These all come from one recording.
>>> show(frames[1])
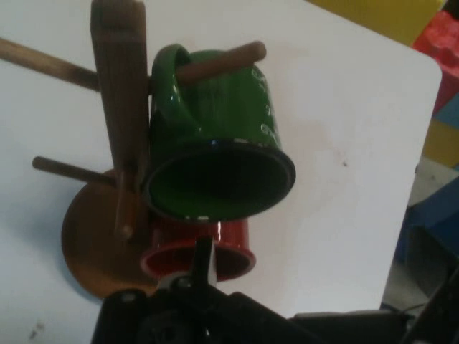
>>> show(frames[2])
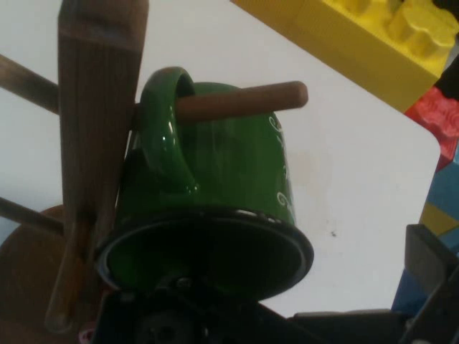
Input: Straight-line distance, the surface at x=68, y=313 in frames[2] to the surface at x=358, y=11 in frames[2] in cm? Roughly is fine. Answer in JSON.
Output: {"estimate_cm": 79}
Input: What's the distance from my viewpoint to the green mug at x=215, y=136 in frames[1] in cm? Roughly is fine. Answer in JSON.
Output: {"estimate_cm": 21}
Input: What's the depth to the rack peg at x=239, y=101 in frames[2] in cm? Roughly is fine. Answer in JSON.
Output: {"estimate_cm": 14}
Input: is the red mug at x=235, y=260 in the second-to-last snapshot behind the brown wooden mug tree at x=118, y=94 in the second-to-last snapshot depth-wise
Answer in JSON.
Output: {"estimate": true}
